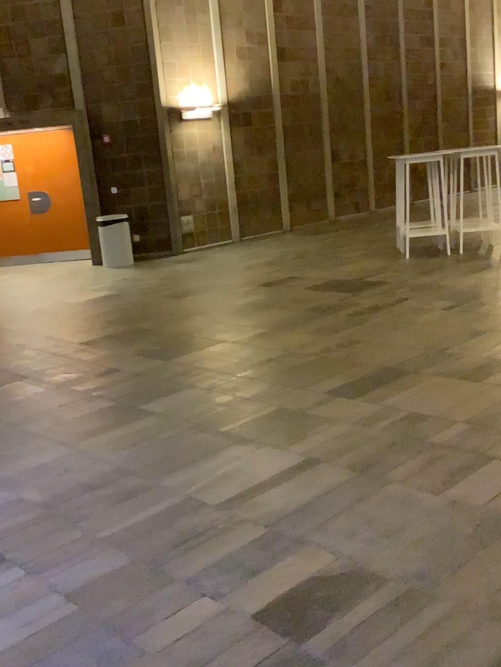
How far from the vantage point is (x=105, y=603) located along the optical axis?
255cm

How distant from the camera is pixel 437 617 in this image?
234cm

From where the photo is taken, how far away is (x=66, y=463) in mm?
3781

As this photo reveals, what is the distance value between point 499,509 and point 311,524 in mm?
706

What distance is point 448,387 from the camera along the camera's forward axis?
4.37m

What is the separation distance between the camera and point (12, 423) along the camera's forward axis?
14.5 feet

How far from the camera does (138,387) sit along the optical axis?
16.1 feet

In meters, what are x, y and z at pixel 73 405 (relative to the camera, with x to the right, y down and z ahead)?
(-1.08, 0.44, 4.65)

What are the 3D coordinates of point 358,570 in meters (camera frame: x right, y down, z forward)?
(0.36, 0.80, 2.62)

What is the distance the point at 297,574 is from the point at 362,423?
145 centimetres

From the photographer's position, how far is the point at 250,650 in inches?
89.0

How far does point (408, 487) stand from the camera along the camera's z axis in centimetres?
320

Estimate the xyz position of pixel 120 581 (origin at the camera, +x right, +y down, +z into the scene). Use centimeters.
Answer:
(-45, 86, 267)

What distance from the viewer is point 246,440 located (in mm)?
3885

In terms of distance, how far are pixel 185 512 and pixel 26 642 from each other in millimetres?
922
